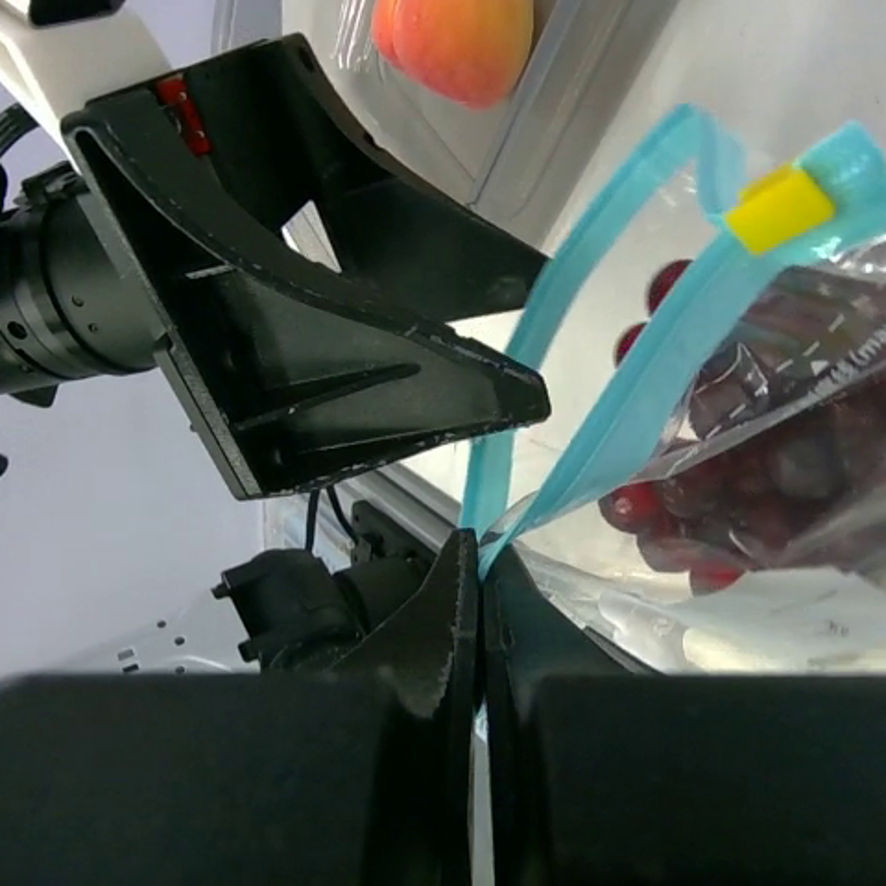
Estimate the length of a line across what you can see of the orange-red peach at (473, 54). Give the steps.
True size ≈ 7.5 cm
Endpoints: (381, 54), (528, 54)
Apparent size = 528 − 381 = 147 px
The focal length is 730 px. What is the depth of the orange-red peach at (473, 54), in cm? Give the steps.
Distance from the camera = focal length × true size ÷ apparent size = 730 × 7.5 ÷ 147 = 37.2 cm
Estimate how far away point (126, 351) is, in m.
0.209
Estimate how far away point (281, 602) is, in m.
0.462
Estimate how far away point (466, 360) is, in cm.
17.6
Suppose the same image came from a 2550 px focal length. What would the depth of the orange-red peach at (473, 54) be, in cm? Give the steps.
Distance from the camera = focal length × true size ÷ apparent size = 2550 × 7.5 ÷ 147 = 130.1 cm
